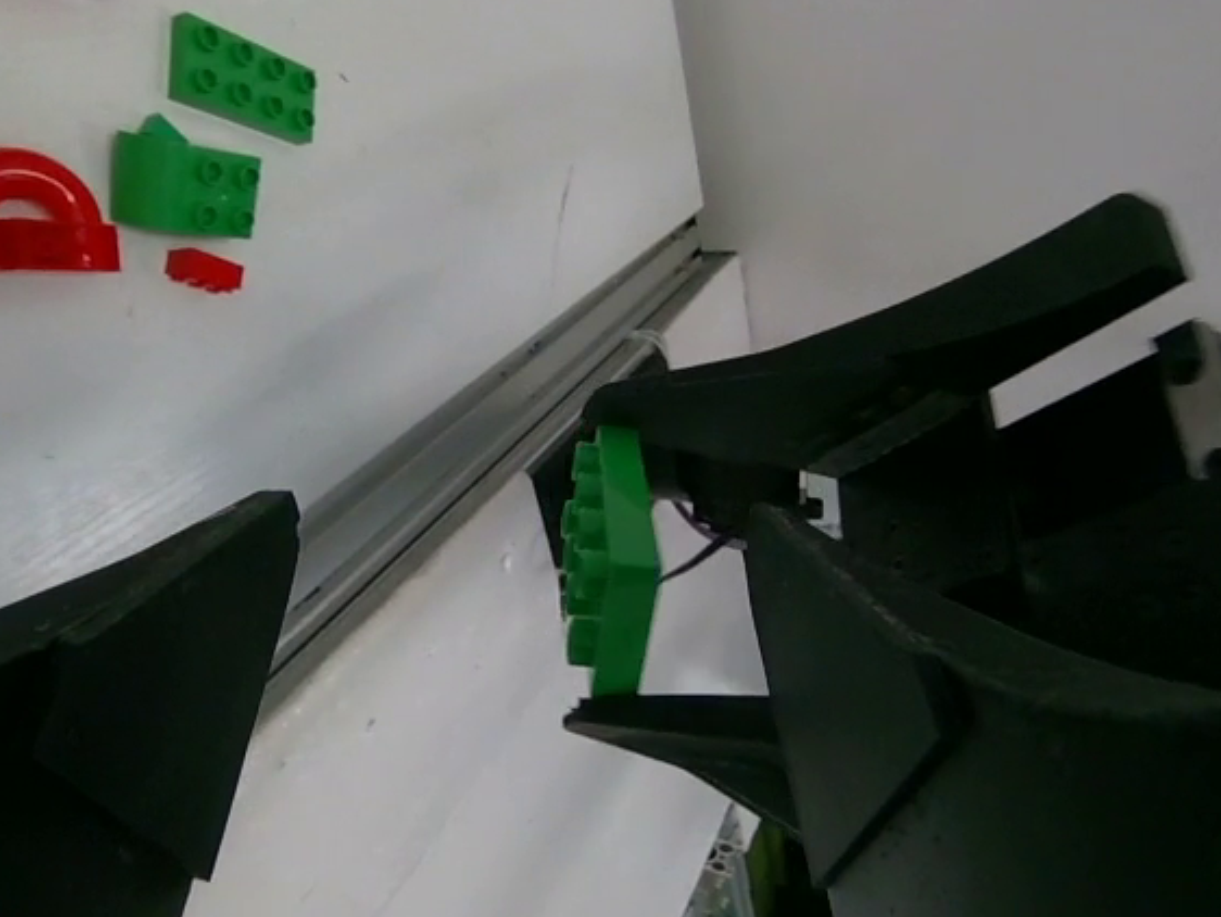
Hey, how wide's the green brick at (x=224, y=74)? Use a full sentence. The real width of the green brick at (x=224, y=74) is roughly 3.2 centimetres.
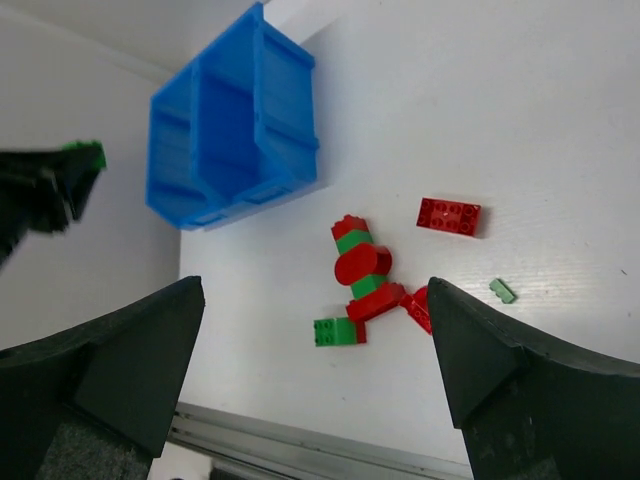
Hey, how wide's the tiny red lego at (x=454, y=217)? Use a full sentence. The real width of the tiny red lego at (x=454, y=217) is roughly 3.0 centimetres.
